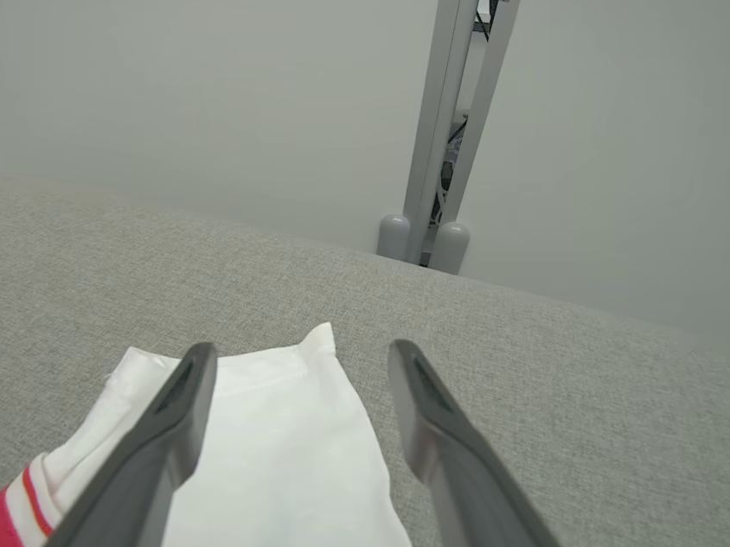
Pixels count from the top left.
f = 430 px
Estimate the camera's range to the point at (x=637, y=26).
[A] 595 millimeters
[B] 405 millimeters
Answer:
[B]
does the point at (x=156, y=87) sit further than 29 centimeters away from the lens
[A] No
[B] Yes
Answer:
[B]
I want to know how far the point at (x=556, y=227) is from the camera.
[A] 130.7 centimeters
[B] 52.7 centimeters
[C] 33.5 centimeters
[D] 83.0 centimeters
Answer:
[B]
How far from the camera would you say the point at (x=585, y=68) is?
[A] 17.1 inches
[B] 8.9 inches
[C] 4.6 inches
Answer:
[A]
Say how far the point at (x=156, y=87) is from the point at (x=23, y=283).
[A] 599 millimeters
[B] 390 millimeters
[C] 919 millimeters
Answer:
[B]
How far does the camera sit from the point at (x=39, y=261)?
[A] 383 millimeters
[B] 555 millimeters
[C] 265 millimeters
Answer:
[C]
